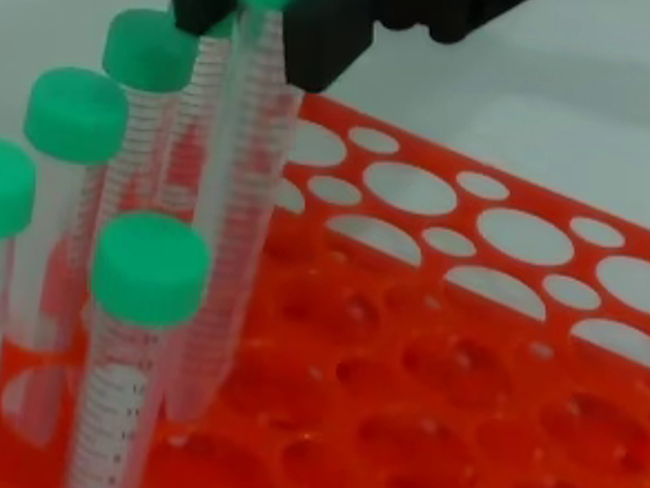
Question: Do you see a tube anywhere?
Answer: Yes

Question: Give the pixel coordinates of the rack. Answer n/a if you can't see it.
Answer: (488, 475)

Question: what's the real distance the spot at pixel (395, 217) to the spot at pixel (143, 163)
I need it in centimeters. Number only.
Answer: 11

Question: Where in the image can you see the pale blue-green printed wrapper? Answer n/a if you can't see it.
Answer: n/a

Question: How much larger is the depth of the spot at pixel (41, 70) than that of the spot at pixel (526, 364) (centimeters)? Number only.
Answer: 12

